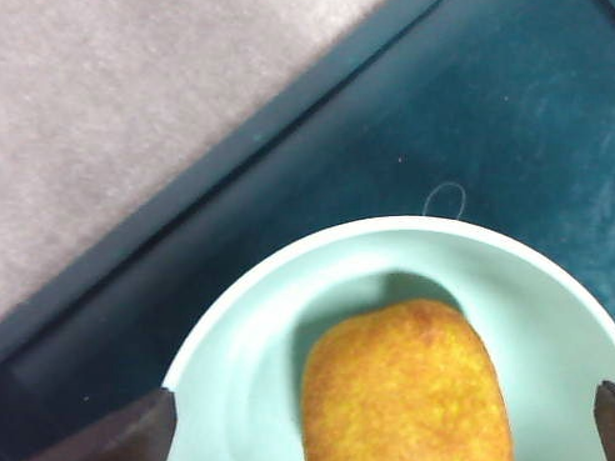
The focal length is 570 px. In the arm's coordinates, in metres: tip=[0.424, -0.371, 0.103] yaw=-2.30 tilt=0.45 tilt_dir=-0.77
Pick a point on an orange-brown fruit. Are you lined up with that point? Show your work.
Orange-brown fruit: at (408, 426)
Going straight down, the gripper lands at: (390, 386)
Error right in the picture: about 0.004 m
Error up in the picture: about -0.009 m
Picture right, in the arm's axes = (cos(yaw), sin(yaw)) = (cos(-2.30), sin(-2.30)) = (-0.666, -0.746)
Picture up, in the arm's axes = (-sin(yaw), cos(yaw)) = (0.746, -0.666)
Move = error right * picture right + error up * picture up = 0.004 * (-0.666, -0.746) + (-0.009) * (0.746, -0.666) = (-0.009, 0.003) m
Goal = tip + move = (0.424, -0.371) + (-0.009, 0.003) = (0.415, -0.368) m
Length of the move = sqrt((-0.009)^2 + 0.003^2) = 0.009 m
Lined up (within 0.02 m)? 0.009 < 0.02, so yes
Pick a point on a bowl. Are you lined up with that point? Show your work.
Bowl: at (229, 376)
Going straight down, the gripper lands at: (390, 386)
Error right in the picture: about -0.047 m
Error up in the picture: about 0.001 m
Picture right, in the arm's axes = (cos(yaw), sin(yaw)) = (cos(-2.30), sin(-2.30)) = (-0.666, -0.746)
Picture up, in the arm's axes = (-sin(yaw), cos(yaw)) = (0.746, -0.666)
Move = error right * picture right + error up * picture up = -0.047 * (-0.666, -0.746) + 0.001 * (0.746, -0.666) = (0.032, 0.034) m
Goal = tip + move = (0.424, -0.371) + (0.032, 0.034) = (0.456, -0.337) m
Length of the move = sqrt(0.032^2 + 0.034^2) = 0.047 m
Lined up (within 0.02 m)? 0.047 >= 0.02, so no
